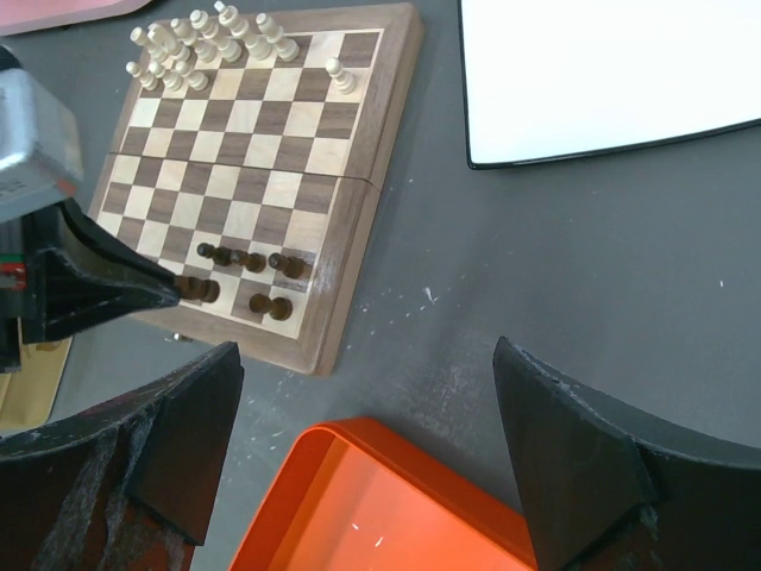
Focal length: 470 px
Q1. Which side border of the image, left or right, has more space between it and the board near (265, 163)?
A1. right

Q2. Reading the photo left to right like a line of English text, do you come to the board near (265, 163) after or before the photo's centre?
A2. before

